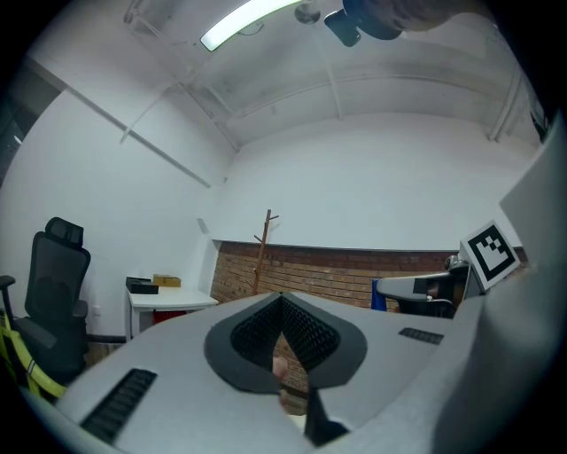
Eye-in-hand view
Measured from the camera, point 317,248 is 1109 mm away.
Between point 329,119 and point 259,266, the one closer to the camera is point 259,266.
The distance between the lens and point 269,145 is 1650 mm.
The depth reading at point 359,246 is 845 mm.
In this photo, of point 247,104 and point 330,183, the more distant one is point 247,104.
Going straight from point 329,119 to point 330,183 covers 1035 mm.
